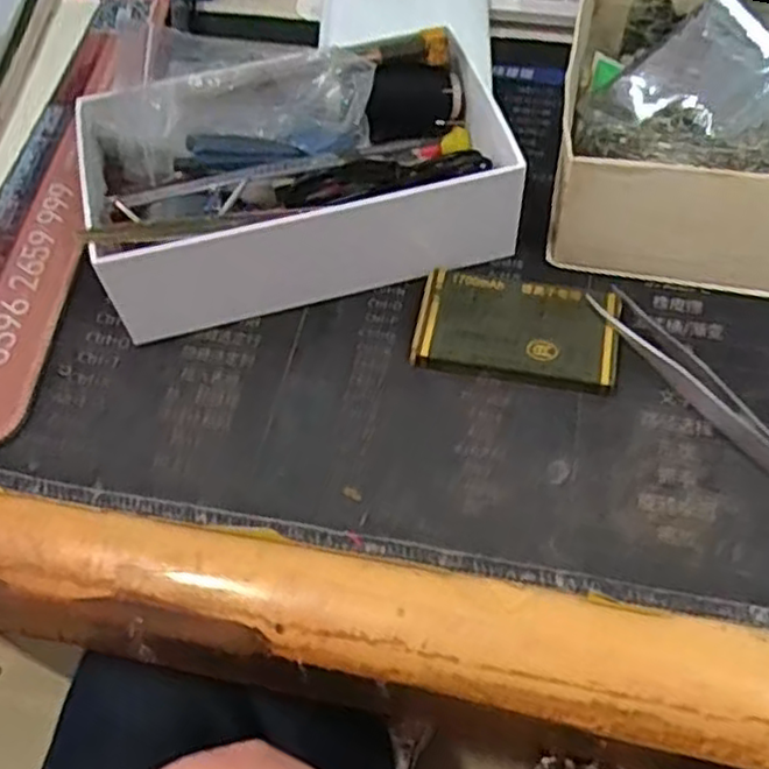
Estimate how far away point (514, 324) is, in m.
0.324
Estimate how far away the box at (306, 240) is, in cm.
33.9
